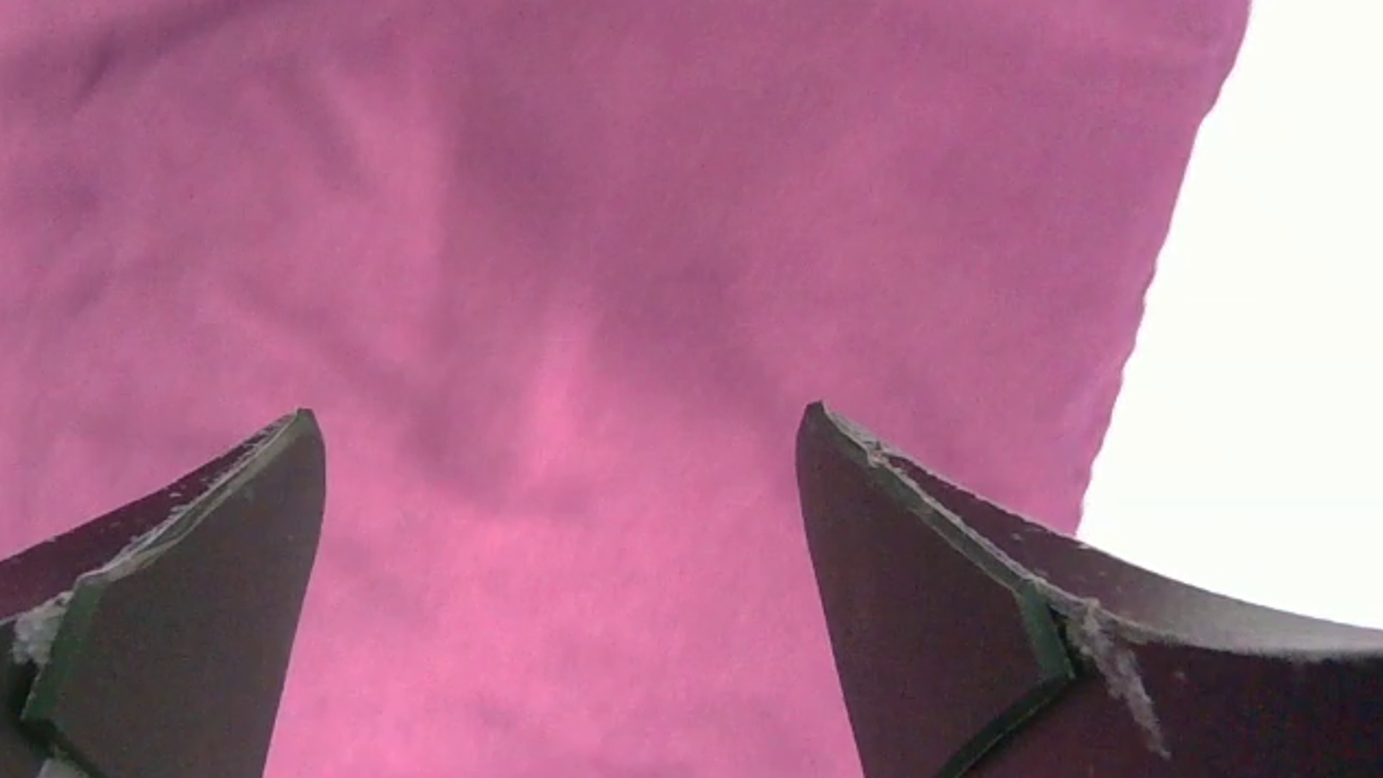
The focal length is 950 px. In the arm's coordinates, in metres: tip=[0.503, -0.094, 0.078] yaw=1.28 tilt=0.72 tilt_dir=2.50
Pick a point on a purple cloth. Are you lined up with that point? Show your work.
Purple cloth: pixel (545, 132)
Going straight down, the gripper lands at: (481, 343)
Error right in the image ~ 0.014 m
Error up in the image ~ 0.046 m
Image right, in the arm's axes = (cos(yaw), sin(yaw)) = (cos(1.28), sin(1.28)) = (0.287, 0.958)
Image up, in the arm's axes = (-sin(yaw), cos(yaw)) = (-0.958, 0.287)
Move = error right * image right + error up * image up = 0.014 * (0.287, 0.958) + 0.046 * (-0.958, 0.287) = (-0.040, 0.027) m
Target = tip + move = (0.503, -0.094) + (-0.040, 0.027) = (0.463, -0.067) m
Distance to move = sqrt((-0.040)**2 + 0.027**2) = 0.048 m
Lined up (within 0.02 m)? 0.048 >= 0.02, so no
